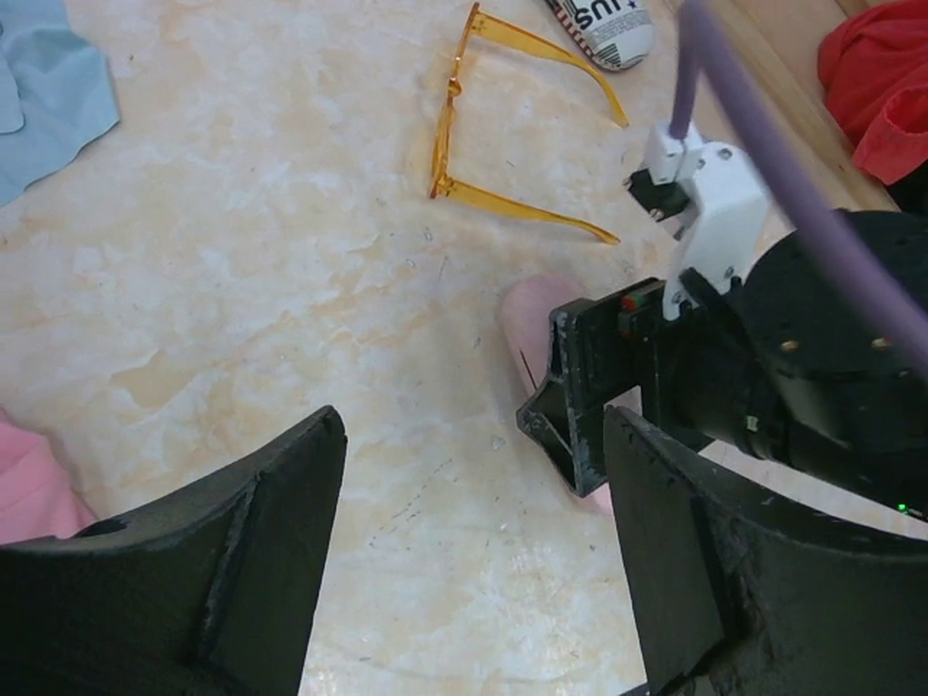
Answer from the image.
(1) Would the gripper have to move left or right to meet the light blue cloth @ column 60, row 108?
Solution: Left.
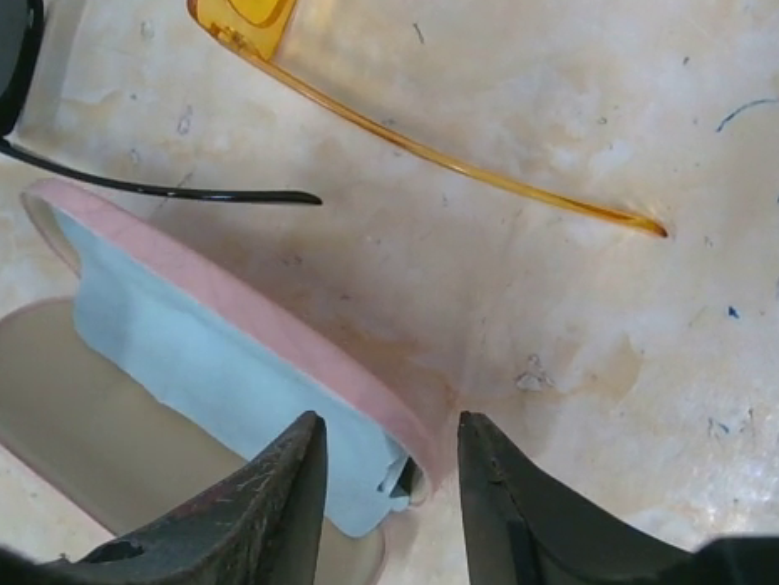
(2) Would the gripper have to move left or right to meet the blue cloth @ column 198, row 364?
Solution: Left.
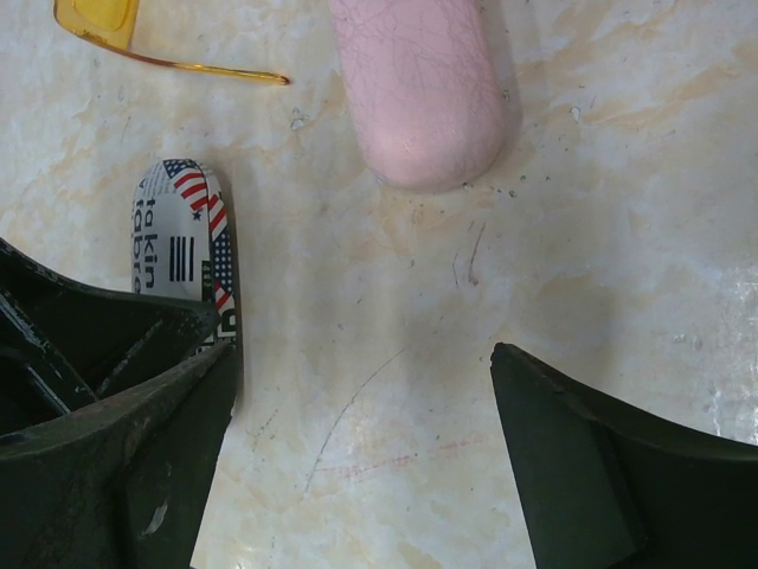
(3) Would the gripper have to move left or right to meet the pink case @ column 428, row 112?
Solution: Right.
